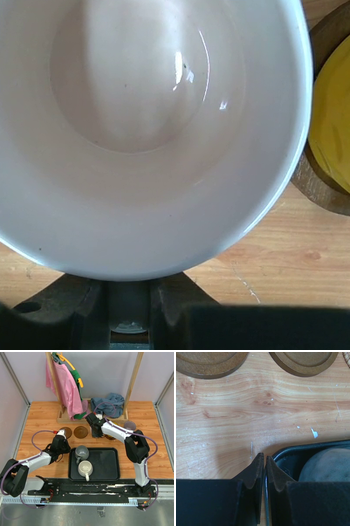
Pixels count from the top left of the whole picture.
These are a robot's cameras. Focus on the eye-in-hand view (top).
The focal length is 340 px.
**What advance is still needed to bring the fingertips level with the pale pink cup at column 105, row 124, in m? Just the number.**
0.038

